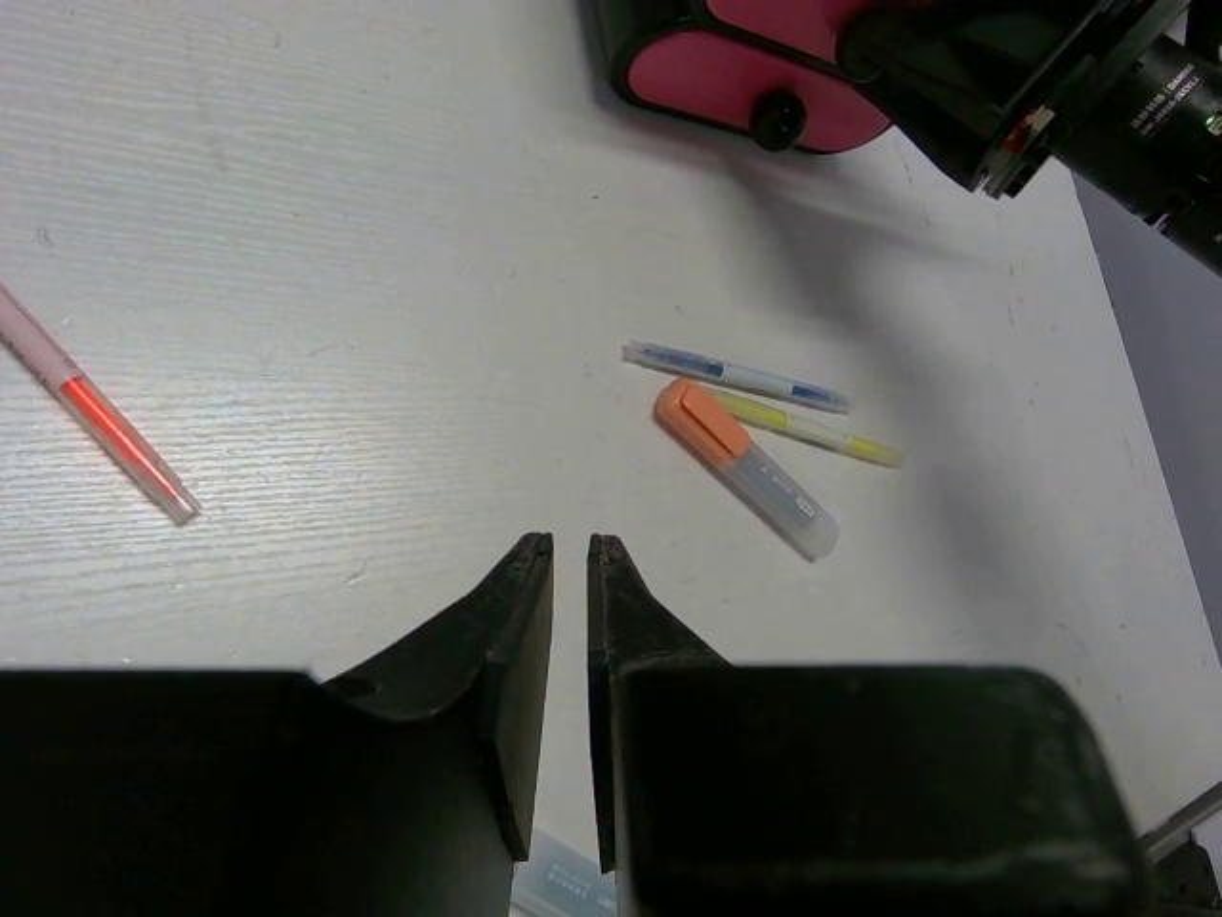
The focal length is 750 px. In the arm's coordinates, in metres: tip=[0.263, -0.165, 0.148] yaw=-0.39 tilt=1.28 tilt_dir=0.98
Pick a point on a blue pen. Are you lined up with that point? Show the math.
Blue pen: pixel (673, 362)
Spot straight below the gripper: (360, 620)
Offset right in the image ≈ 0.129 m
Offset up in the image ≈ 0.130 m
Image right, in the arm's axes = (cos(yaw), sin(yaw)) = (cos(-0.39), sin(-0.39)) = (0.925, -0.380)
Image up, in the arm's axes = (-sin(yaw), cos(yaw)) = (0.380, 0.925)
Move = offset right × image right + offset up × image up = 0.129 × (0.925, -0.380) + 0.130 × (0.380, 0.925) = (0.169, 0.071) m
New position = tip + move = (0.263, -0.165) + (0.169, 0.071) = (0.432, -0.094) m
Length of the move = √(0.169² + 0.071²) = 0.183 m
Lined up (within 0.02 m)? 0.183 ≥ 0.02, so no
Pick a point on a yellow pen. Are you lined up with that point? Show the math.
Yellow pen: pixel (757, 415)
Spot straight below the gripper: (360, 620)
Offset right in the image ≈ 0.182 m
Offset up in the image ≈ 0.115 m
Image right, in the arm's axes = (cos(yaw), sin(yaw)) = (cos(-0.39), sin(-0.39)) = (0.925, -0.380)
Image up, in the arm's axes = (-sin(yaw), cos(yaw)) = (0.380, 0.925)
Move = offset right × image right + offset up × image up = 0.182 × (0.925, -0.380) + 0.115 × (0.380, 0.925) = (0.212, 0.037) m
New position = tip + move = (0.263, -0.165) + (0.212, 0.037) = (0.475, -0.128) m
Length of the move = √(0.212² + 0.037²) = 0.215 m
Lined up (within 0.02 m)? 0.215 ≥ 0.02, so no
